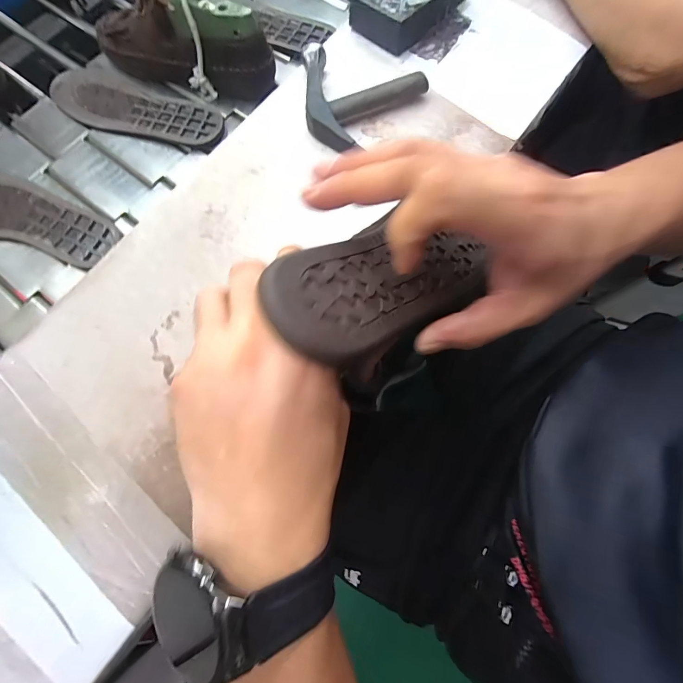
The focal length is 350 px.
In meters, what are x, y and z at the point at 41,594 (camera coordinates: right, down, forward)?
(-0.219, 0.185, 0.253)

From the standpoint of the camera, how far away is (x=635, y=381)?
256 millimetres

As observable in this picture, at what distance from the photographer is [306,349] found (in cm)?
15.0

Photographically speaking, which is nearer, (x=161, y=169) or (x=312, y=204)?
(x=312, y=204)

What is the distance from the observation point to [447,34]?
0.405 metres

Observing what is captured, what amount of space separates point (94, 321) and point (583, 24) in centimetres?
60.7

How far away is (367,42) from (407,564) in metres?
0.592

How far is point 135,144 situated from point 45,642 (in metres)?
0.502

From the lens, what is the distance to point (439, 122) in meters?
0.372

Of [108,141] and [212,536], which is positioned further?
[108,141]

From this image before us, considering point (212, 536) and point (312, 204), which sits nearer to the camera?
point (212, 536)

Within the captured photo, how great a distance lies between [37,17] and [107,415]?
0.890m

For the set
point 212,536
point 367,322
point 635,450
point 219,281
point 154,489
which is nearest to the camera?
point 212,536

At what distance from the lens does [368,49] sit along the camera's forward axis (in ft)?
1.322

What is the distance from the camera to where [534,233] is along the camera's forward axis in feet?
0.516

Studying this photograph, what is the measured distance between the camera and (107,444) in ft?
0.920

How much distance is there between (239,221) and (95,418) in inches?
8.51

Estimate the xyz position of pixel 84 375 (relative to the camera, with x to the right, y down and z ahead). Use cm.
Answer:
(-22.0, 2.9, 29.6)

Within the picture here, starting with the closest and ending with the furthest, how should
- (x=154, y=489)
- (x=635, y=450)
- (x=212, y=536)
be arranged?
(x=212, y=536) → (x=635, y=450) → (x=154, y=489)

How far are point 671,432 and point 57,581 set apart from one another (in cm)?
44.2

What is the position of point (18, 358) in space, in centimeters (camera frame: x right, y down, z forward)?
(-28.2, 1.5, 30.3)

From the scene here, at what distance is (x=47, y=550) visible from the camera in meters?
0.262

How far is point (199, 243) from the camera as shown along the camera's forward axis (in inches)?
13.11
